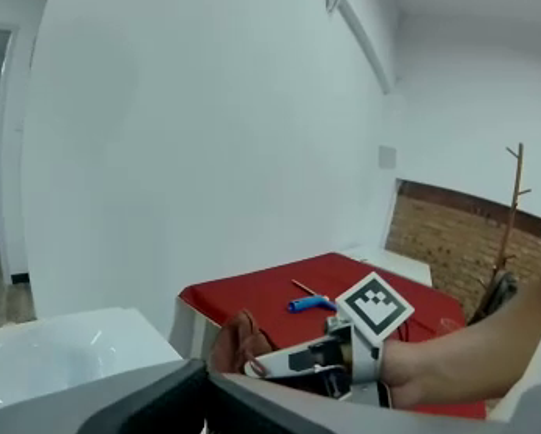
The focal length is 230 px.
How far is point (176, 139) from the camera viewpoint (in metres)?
0.531

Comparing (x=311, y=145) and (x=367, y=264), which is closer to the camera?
(x=311, y=145)

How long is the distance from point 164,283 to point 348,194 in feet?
4.322

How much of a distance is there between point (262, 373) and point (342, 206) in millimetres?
1402

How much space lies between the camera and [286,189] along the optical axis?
38.22 inches

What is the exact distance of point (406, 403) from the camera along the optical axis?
7.79 inches

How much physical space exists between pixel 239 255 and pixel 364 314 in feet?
1.990

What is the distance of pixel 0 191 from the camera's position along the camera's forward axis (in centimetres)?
118.4

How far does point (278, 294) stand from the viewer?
74.5 centimetres

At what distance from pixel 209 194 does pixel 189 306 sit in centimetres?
32.7

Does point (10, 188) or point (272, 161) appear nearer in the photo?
point (272, 161)

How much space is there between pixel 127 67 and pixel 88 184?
258 mm

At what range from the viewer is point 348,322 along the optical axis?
242mm

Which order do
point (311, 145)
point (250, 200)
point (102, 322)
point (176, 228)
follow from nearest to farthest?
point (102, 322) → point (176, 228) → point (250, 200) → point (311, 145)

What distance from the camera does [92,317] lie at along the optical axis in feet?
0.837

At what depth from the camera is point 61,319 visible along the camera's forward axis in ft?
0.712

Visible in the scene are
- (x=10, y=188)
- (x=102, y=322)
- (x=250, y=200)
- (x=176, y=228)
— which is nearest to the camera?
(x=102, y=322)

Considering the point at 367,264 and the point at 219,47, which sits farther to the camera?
the point at 367,264

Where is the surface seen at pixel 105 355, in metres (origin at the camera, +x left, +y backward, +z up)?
(0.180, -0.192, -0.154)

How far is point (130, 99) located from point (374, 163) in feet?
6.507

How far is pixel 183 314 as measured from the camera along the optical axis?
64.6cm

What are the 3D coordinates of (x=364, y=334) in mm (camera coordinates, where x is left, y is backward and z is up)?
(-100, -225, -114)

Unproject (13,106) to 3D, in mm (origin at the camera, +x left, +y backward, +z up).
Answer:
(1967, -1164, 1049)
